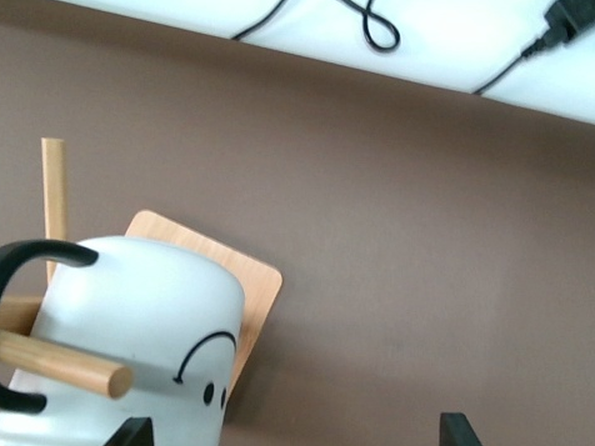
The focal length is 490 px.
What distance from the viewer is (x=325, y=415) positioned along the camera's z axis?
452mm

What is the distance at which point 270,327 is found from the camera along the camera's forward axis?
471 millimetres

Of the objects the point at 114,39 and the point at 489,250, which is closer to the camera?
the point at 489,250

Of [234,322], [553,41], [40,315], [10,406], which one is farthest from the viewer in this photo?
[553,41]

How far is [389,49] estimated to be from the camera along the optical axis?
0.521 meters

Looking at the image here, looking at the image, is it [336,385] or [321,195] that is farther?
[321,195]

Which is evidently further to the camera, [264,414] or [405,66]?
[405,66]

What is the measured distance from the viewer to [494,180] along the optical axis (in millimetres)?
482

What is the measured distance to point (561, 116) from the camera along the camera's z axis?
0.497 meters

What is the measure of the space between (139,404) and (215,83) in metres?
0.403

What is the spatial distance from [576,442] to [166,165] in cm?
48.5

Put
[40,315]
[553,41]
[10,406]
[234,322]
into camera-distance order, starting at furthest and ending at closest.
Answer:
[553,41] > [234,322] > [40,315] > [10,406]

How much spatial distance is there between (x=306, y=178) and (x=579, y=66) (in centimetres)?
31.9

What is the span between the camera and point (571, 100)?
50.1 centimetres

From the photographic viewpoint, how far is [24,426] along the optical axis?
0.174 meters

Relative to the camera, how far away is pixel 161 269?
0.202 m

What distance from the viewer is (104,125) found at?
0.520 meters

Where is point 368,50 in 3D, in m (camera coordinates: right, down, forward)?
(0.077, -0.186, 0.525)

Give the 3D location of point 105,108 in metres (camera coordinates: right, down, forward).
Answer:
(-0.199, -0.120, 0.523)

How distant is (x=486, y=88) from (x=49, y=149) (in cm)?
43.2

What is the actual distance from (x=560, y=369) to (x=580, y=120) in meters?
0.259

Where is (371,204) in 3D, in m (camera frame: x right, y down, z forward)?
(0.076, -0.019, 0.486)

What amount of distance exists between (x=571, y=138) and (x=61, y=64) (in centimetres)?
54.2
